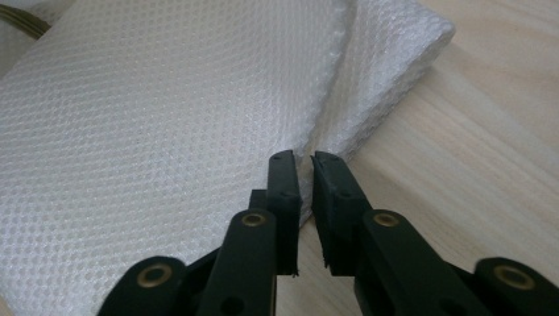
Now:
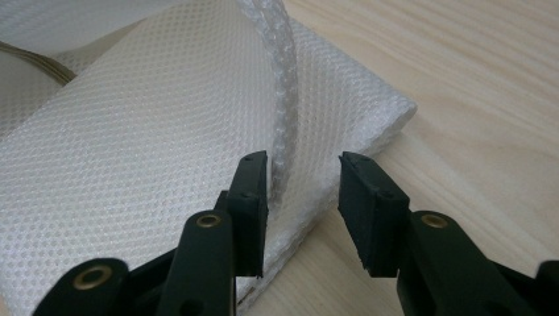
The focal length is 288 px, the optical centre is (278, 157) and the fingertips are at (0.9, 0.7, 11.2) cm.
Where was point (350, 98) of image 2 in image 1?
[366, 28]
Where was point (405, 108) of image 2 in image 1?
[437, 33]
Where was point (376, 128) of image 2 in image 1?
[399, 63]
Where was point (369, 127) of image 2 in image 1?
[391, 63]
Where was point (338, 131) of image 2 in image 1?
[353, 71]
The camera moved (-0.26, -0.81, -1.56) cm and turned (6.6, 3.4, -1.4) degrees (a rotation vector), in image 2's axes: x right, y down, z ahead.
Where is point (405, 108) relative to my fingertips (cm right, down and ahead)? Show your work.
Match in image 1: (437, 33)
Lens distortion: small
Without the rotation = (437, 33) rotated by (-6.6, -3.4, 1.4) degrees = (412, 77)
Parallax in y = 77 − 108 = -31 px
Pixels from centre = 77 − 157 = -80 px
Depth = (focal length × move down − pixels from centre × move ahead) ÷ parallax = (288 × (-0.81) − (-80) × (-1.56)) ÷ (-31) = (-233.28 − 124.8) ÷ (-31) = -358.08 ÷ (-31) = 11.6 cm
Right of the camera = (x − centre x) × depth ÷ focal length = (405 − 278) × 11.6 ÷ 288 = 5.1 cm
Down from the camera = (y − centre y) × depth ÷ focal length = (108 − 157) × 11.6 ÷ 288 = -2.0 cm
From the fingertips = (right, down, depth) − fingertips = (5.1, -2.0, 11.6) − (0.9, 0.7, 11.2) = (4.2, -2.7, 0.4) cm
Between the fingers? no
